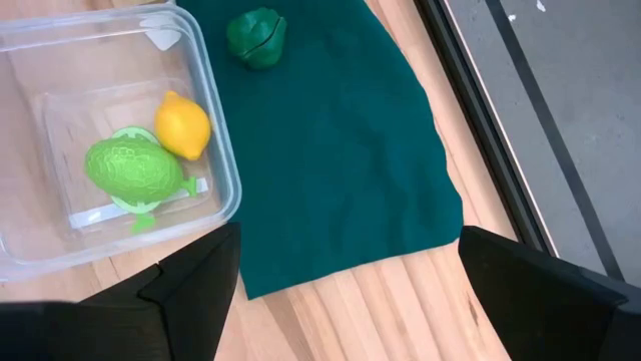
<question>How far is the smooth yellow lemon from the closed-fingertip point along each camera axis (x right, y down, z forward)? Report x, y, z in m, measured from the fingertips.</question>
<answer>(-0.117, -0.064, 0.150)</answer>
